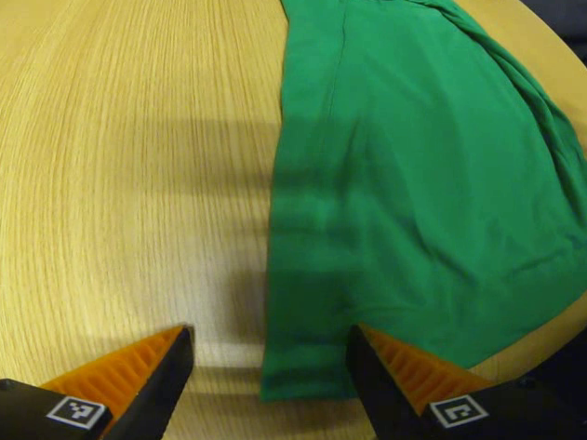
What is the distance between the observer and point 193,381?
0.11m

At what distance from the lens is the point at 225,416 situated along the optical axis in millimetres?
112

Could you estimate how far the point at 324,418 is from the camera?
0.12 meters

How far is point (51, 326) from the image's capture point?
0.10 meters

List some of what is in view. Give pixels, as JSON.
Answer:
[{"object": "round wooden table", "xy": [66, 163]}, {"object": "green shirt", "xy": [430, 163]}]
